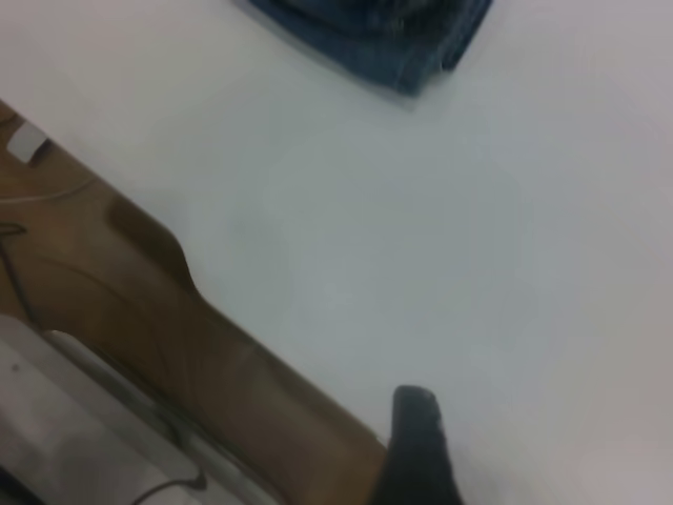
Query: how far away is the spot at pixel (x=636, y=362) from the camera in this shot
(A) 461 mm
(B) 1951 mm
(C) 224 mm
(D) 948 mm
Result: A
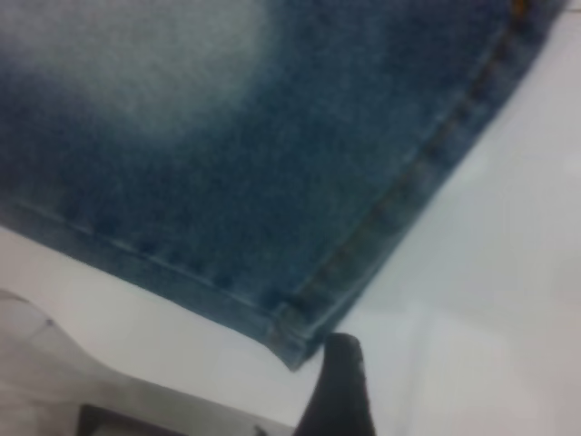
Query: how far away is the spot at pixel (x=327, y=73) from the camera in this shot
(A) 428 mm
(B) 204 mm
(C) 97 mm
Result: B
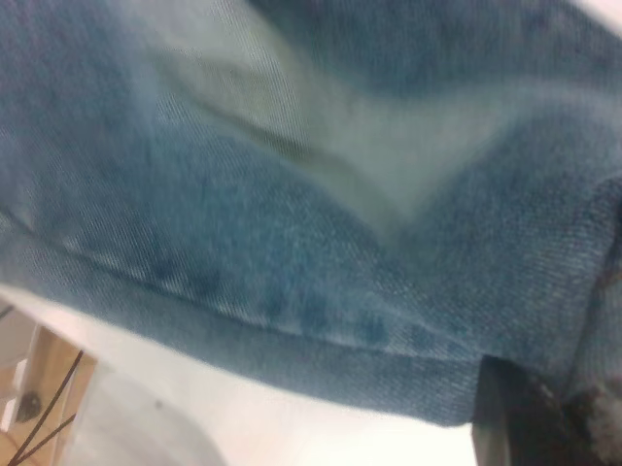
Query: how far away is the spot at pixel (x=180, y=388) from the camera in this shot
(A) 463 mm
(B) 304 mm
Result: B
